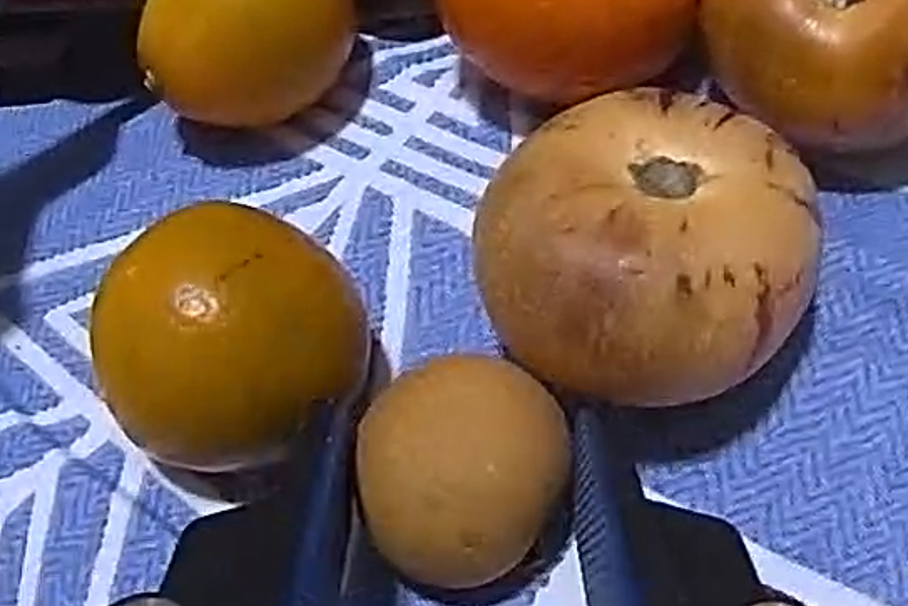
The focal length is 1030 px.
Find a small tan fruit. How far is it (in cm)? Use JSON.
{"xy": [464, 472], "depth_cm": 11.4}
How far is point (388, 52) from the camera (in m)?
0.194
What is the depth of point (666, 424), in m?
0.135
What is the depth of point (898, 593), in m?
0.113
